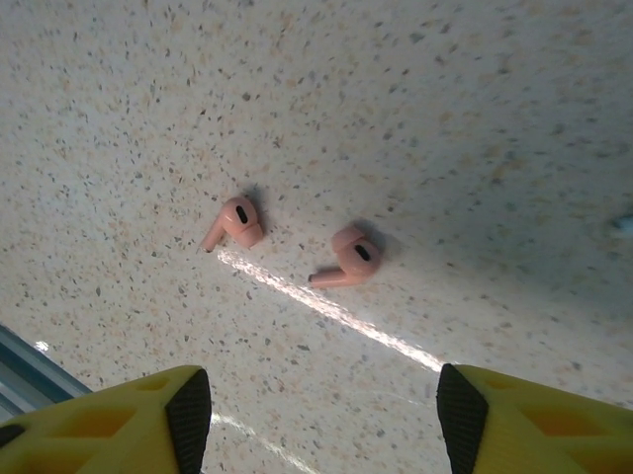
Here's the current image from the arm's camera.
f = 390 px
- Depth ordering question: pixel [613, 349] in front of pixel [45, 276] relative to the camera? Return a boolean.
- True
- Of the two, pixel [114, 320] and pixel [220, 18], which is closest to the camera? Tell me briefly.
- Looks like pixel [220, 18].
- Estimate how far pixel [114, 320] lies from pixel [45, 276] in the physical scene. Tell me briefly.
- About 57mm.
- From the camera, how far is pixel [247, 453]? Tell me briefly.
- 191mm, roughly.
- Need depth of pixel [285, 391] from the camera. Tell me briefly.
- Roughly 177mm.
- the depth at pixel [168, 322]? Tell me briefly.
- It's 197mm away.
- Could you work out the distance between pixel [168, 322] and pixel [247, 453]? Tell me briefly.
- About 77mm.
